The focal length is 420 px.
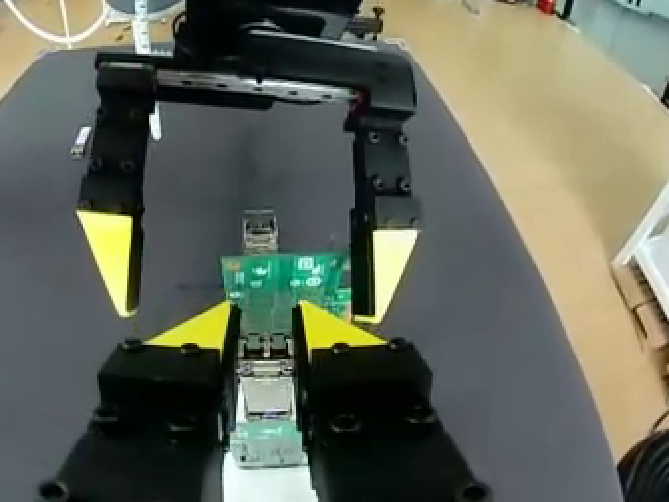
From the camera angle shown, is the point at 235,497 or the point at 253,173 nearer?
the point at 235,497

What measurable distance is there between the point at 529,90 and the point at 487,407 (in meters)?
2.34

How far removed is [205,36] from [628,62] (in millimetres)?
4139

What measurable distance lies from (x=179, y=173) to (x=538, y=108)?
216.5cm

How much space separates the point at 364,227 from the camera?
0.17 m

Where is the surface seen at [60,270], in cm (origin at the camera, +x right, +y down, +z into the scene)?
(-24.2, 3.0, 32.2)

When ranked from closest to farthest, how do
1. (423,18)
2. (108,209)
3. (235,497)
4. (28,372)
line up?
1. (108,209)
2. (235,497)
3. (28,372)
4. (423,18)

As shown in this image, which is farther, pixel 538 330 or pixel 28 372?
pixel 538 330

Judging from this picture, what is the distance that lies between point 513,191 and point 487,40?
62.68 inches

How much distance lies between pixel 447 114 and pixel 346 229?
0.841 feet

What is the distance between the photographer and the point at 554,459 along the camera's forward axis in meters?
0.26

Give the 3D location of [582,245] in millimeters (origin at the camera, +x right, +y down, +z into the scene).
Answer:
(954, 30, 1418)

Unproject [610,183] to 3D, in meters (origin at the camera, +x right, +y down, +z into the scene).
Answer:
(1.319, -0.232, 1.665)

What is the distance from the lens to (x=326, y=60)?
0.16 meters

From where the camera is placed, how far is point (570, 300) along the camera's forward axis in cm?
125.8

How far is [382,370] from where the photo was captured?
8.8 centimetres

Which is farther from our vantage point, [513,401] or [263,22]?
[513,401]

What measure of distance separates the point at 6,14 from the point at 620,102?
4967 mm

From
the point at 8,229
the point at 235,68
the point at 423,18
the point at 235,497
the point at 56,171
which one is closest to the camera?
the point at 235,68

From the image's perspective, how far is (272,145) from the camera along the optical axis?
18.16 inches

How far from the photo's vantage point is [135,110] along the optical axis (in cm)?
14.2

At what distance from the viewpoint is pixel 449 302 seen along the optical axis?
0.35m

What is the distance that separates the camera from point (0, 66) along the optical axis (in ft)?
6.06
